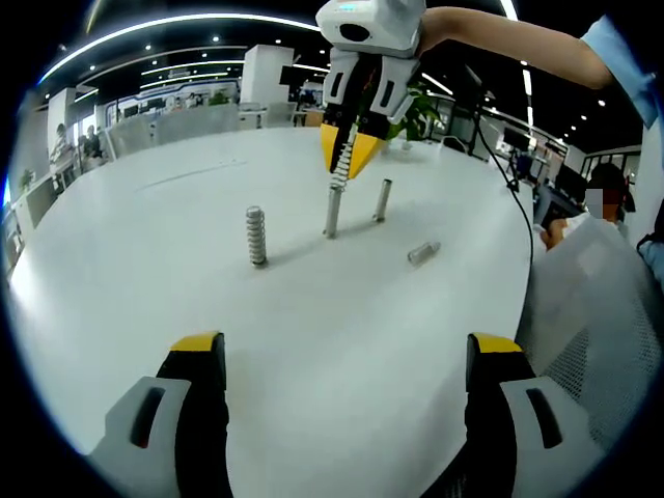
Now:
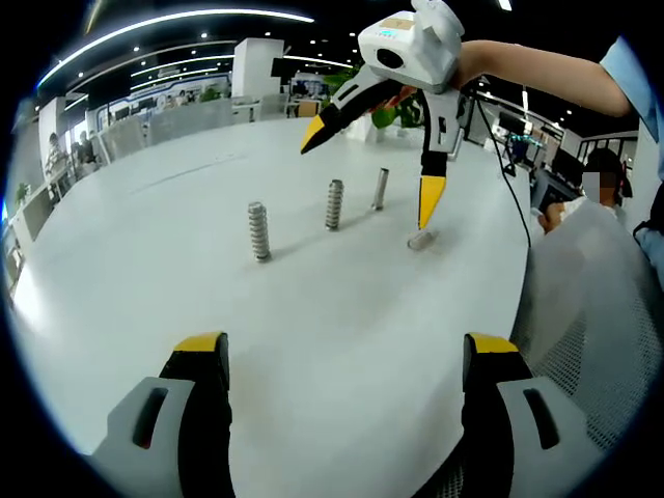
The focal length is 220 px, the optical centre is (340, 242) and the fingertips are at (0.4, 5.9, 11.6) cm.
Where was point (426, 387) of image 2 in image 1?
[427, 392]
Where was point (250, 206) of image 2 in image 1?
[248, 210]
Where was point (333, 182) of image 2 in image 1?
[332, 189]
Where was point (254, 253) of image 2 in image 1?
[251, 258]
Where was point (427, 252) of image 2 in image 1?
[427, 264]
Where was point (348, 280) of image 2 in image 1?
[345, 289]
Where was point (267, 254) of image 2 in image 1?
[263, 260]
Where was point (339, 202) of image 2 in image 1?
[337, 210]
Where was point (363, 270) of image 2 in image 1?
[361, 280]
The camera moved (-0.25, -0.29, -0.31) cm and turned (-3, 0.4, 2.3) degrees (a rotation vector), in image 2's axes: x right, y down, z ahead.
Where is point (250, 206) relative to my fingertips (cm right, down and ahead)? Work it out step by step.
Same point in image 1: (248, 210)
Lens distortion: small
Without the rotation = (248, 210) rotated by (3, -0.4, -2.3) degrees = (244, 202)
Parallax in x = 244 - 250 = -6 px, too small to triangulate
Estimated depth ~ 17.1 cm
Right of the camera ~ -7.5 cm
Down from the camera ~ -3.0 cm
From the fingertips = (right, down, depth) - fingertips = (-7.5, -3.0, 17.1) - (0.4, 5.9, 11.6) = (-7.9, -8.9, 5.5) cm
If I closed now, would that point be between the fingertips? no
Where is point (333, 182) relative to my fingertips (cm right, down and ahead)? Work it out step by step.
Same point in image 1: (332, 189)
Lens distortion: small
Without the rotation = (332, 189) rotated by (3, -0.4, -2.3) degrees = (328, 177)
Parallax in x = 328 - 333 = -5 px, too small to triangulate
Estimated depth ~ 22.4 cm
Right of the camera ~ -0.7 cm
Down from the camera ~ -6.4 cm
From the fingertips = (right, down, depth) - fingertips = (-0.7, -6.4, 22.4) - (0.4, 5.9, 11.6) = (-1.1, -12.3, 10.8) cm
If I closed now, would that point be between the fingertips? no
